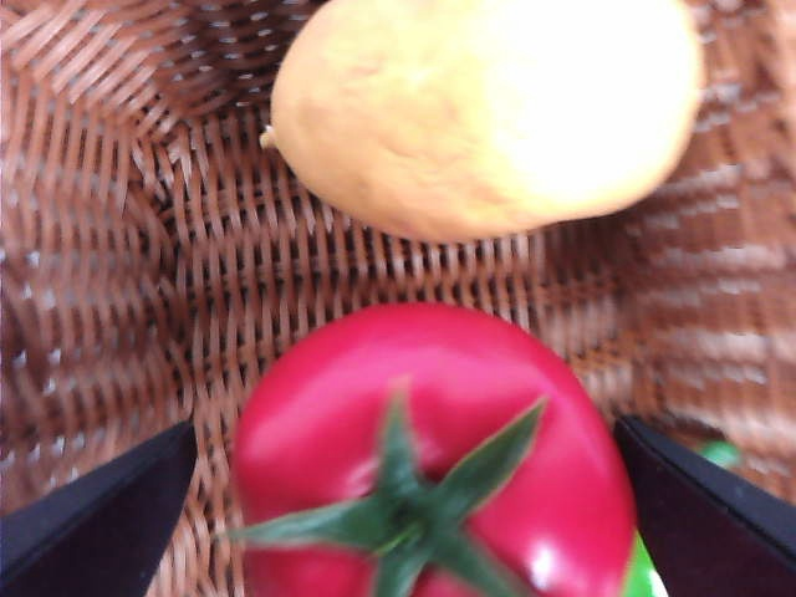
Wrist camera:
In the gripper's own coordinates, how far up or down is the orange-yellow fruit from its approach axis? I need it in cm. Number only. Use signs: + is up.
+6.8
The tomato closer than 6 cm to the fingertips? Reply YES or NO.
YES
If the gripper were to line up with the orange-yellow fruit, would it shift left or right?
right
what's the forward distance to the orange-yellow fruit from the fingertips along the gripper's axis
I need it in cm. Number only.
0.6
